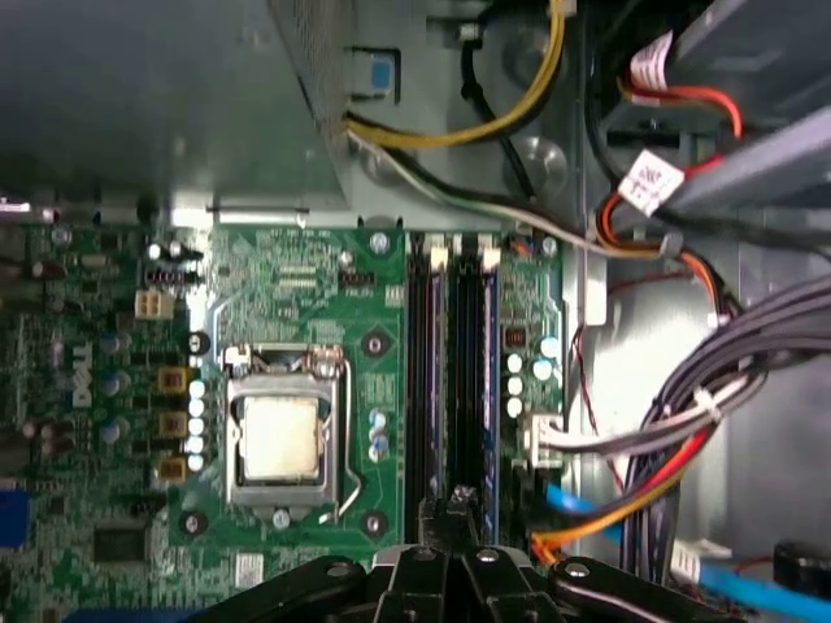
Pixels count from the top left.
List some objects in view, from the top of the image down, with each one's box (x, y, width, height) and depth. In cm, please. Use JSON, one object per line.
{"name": "yellow cable", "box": [348, 0, 217, 148], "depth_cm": 16.8}
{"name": "red cable", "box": [626, 77, 118, 61], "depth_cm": 15.1}
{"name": "green motherboard", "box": [0, 225, 564, 398], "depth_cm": 21.0}
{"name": "black cable bundle", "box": [621, 276, 210, 307], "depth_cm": 15.7}
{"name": "white power connector", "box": [134, 291, 41, 30], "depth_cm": 20.4}
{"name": "silver CPU processor", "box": [222, 344, 130, 175], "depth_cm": 21.0}
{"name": "red cable", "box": [641, 424, 74, 67], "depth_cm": 16.9}
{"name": "yellow cable", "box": [531, 469, 155, 79], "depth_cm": 18.4}
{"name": "blue cable", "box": [547, 484, 284, 139], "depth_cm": 18.4}
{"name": "yellow cable", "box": [531, 535, 29, 28], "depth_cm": 18.9}

